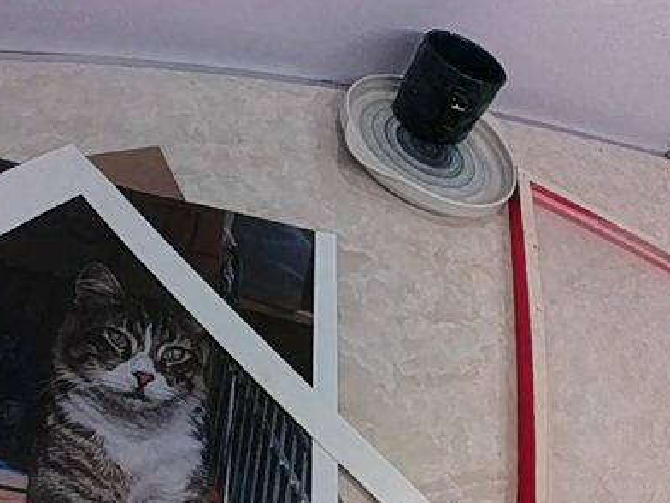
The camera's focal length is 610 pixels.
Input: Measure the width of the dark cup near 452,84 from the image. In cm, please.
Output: My estimate is 8.2 cm.
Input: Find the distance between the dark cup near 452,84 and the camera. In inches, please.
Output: It's 20.3 in away.
